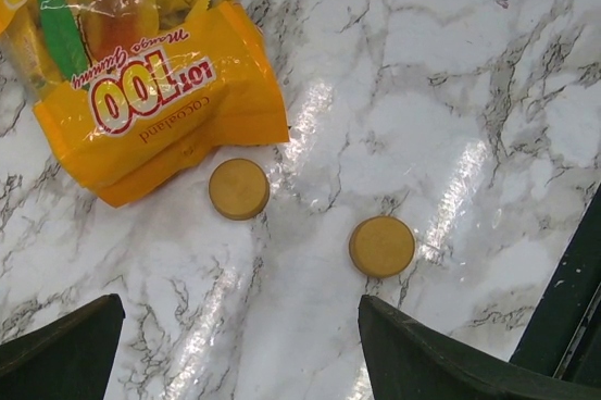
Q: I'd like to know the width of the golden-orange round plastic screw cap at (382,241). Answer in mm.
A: 40 millimetres
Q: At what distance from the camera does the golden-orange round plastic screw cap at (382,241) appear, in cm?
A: 27 centimetres
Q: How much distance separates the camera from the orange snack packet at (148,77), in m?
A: 0.22 metres
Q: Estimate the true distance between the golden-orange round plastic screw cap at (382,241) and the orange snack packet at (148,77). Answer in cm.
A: 17 centimetres
